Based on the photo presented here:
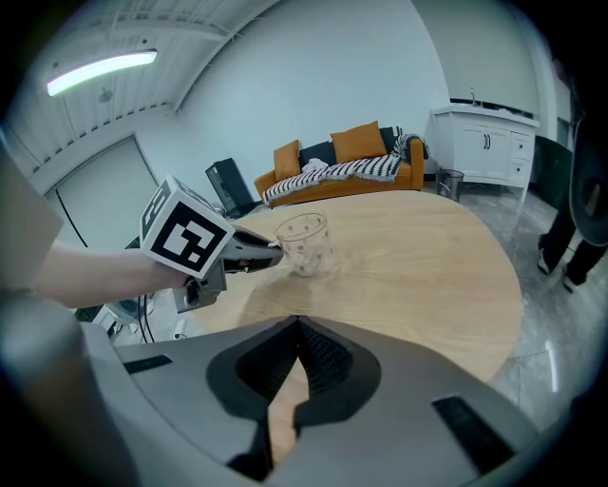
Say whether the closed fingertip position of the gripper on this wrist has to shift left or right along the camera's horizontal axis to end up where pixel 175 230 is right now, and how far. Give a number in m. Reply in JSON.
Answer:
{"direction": "left", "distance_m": 0.098}

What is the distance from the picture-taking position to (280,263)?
0.32 metres

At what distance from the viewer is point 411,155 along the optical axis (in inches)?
31.53

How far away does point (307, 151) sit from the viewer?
1.63 meters

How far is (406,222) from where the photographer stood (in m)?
0.27

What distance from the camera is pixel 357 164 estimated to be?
1.16m

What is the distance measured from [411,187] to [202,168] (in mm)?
3576

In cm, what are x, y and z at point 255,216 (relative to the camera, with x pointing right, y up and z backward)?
(-22.1, 14.6, -66.8)

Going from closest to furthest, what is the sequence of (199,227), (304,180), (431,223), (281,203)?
1. (199,227)
2. (431,223)
3. (304,180)
4. (281,203)

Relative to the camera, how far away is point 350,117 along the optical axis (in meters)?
1.23

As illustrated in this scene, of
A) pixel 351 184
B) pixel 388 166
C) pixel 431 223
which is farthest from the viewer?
pixel 351 184

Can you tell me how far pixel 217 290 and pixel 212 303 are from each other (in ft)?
0.19

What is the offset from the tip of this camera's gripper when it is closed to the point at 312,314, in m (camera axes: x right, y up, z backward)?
(0.023, -0.045, -0.090)

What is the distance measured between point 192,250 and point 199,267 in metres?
0.02

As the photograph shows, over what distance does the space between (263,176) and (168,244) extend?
71.04 inches

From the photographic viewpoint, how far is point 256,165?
2101 mm

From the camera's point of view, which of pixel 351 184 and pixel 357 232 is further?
pixel 351 184

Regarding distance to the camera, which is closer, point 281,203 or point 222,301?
point 222,301

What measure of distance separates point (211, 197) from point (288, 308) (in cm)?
342.3

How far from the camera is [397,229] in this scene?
266mm

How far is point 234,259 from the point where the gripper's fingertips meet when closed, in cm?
9.6

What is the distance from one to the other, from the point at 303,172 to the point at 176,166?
2.56 m

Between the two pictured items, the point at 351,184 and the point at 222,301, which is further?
the point at 351,184

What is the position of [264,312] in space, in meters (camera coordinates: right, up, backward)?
(-0.061, -0.111, -0.226)

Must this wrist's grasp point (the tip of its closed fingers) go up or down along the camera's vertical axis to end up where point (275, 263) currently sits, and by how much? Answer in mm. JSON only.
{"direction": "up", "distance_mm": 24}

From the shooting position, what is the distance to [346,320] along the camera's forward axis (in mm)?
173

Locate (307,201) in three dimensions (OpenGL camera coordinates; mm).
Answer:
(68, 480, -1474)
